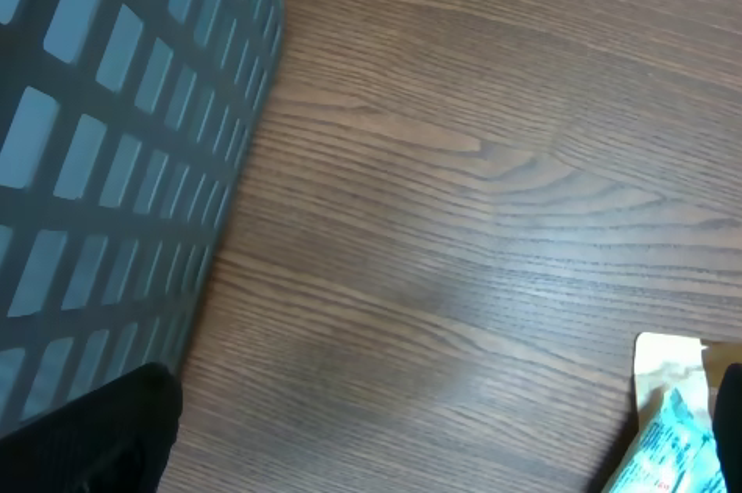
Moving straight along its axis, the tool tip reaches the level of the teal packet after 13.3 cm.
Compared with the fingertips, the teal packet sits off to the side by 13.9 cm right.
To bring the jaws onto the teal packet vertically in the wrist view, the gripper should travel 18.7 cm down.
